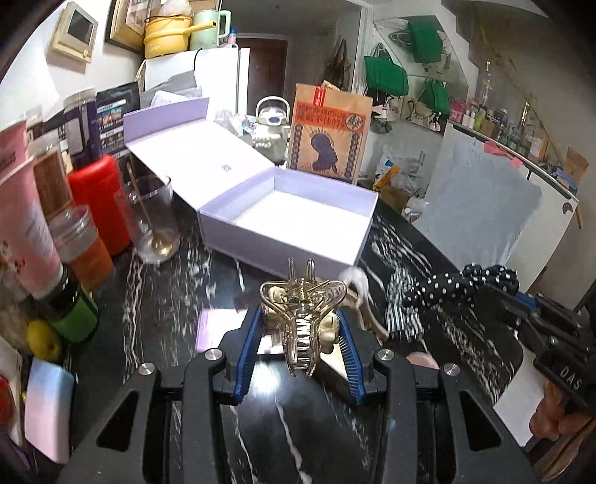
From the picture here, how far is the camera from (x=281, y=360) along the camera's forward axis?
0.684 ft

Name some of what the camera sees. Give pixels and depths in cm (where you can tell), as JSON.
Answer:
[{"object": "open lavender box", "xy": [280, 242], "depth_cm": 26.4}, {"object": "brown paper bag", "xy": [327, 133], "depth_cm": 40.2}, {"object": "red can", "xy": [96, 200]}, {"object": "spoon", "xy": [161, 246], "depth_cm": 27.9}, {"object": "black marble table", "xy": [167, 297], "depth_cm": 24.9}, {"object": "dotted tie", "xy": [466, 283]}]

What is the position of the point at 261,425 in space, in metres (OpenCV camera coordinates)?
(-0.031, 0.151, 0.155)

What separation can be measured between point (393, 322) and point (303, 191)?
1.039 feet

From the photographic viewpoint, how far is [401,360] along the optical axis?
72 millimetres

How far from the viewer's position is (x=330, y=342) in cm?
9.9

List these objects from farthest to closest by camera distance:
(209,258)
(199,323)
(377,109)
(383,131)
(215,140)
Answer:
(383,131) > (377,109) > (215,140) > (209,258) > (199,323)

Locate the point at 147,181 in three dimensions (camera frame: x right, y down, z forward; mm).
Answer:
(-223, -105, 278)

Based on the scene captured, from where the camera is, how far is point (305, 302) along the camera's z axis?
0.11 metres

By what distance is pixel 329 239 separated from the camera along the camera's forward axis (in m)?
0.36

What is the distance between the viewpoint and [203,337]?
0.20 m

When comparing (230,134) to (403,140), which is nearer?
(230,134)

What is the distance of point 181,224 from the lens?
0.37m

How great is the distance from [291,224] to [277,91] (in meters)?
3.91

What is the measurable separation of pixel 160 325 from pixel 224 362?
19.7cm

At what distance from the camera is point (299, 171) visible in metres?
0.44

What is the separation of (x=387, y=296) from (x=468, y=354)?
0.471 ft

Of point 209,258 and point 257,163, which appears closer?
point 209,258
